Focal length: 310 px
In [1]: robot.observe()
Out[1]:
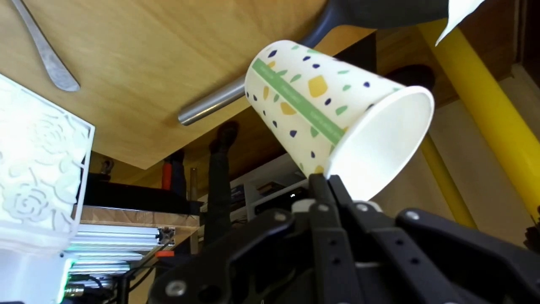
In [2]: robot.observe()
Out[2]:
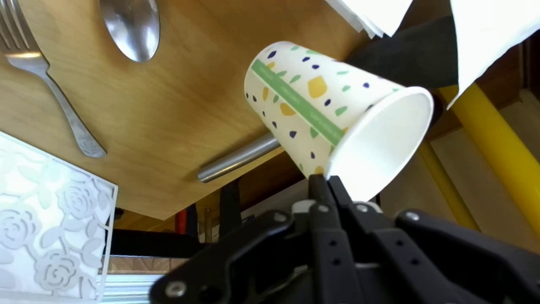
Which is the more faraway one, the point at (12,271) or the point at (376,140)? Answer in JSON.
{"value": "point at (12,271)"}
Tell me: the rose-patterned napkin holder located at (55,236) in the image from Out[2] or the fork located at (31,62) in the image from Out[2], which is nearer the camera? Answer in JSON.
{"value": "fork"}
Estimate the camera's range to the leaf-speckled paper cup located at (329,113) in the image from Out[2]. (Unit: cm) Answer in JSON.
{"value_cm": 15.9}
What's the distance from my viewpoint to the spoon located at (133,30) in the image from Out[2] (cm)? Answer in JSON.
{"value_cm": 23.6}
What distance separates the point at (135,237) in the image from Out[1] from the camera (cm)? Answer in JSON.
{"value_cm": 61.0}
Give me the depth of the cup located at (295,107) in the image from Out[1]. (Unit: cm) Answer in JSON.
{"value_cm": 17.9}
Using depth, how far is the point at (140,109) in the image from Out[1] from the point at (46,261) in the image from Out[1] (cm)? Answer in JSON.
{"value_cm": 34.9}
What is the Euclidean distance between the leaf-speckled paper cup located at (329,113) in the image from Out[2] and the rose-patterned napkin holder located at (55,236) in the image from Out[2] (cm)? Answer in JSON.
{"value_cm": 32.8}
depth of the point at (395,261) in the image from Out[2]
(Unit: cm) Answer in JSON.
{"value_cm": 8.8}
